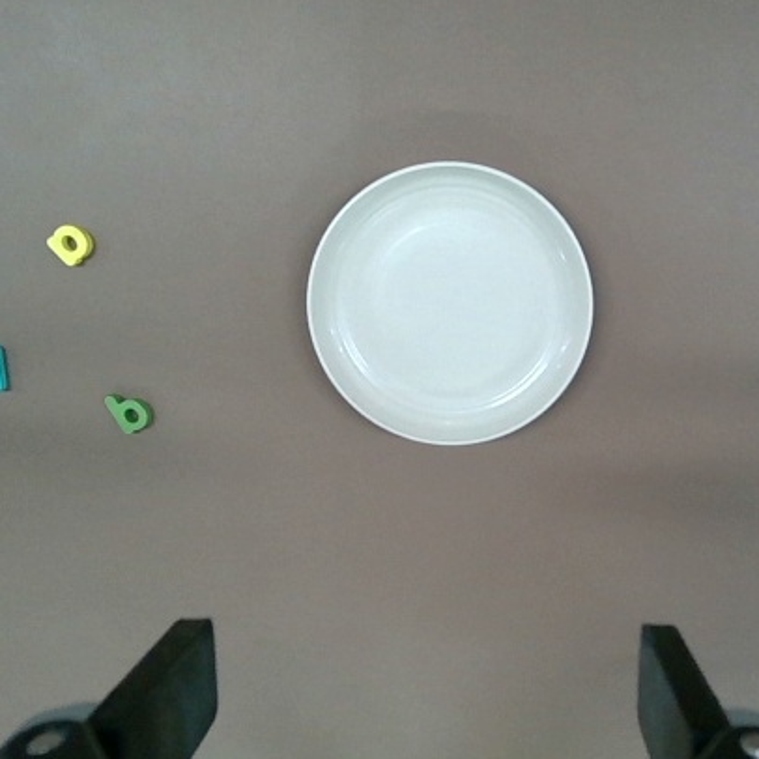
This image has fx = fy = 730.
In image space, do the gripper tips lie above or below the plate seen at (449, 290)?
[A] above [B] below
B
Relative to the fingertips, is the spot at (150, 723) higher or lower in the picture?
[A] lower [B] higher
A
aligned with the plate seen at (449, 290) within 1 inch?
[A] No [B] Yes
A
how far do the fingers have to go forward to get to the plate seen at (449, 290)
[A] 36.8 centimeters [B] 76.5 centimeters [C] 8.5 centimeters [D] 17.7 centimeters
A
